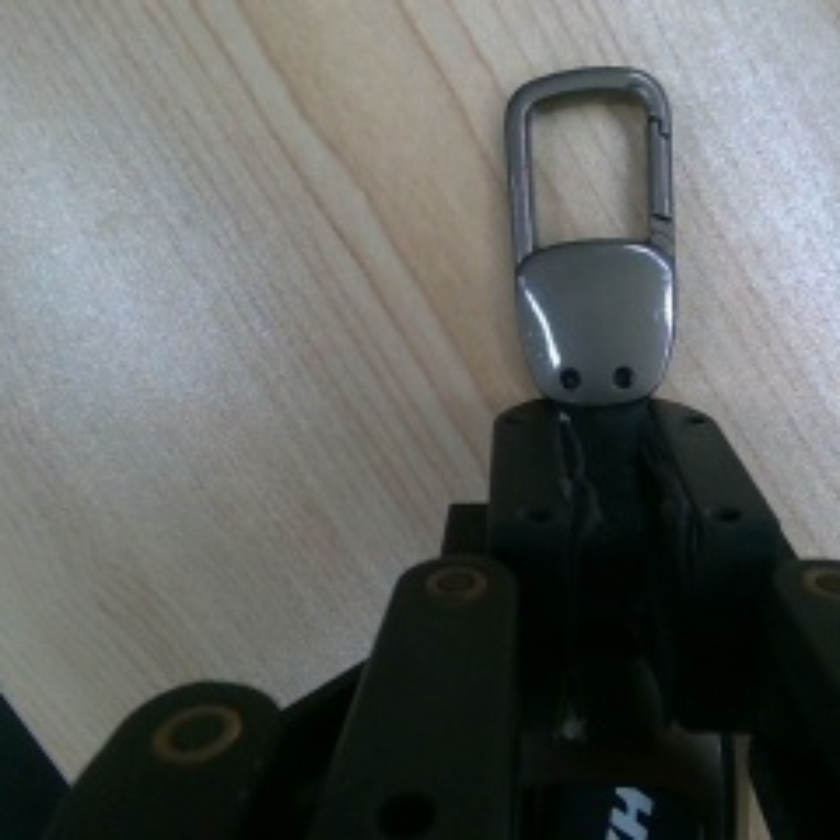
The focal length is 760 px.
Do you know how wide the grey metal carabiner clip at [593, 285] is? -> Best guess: 0.8 inches.
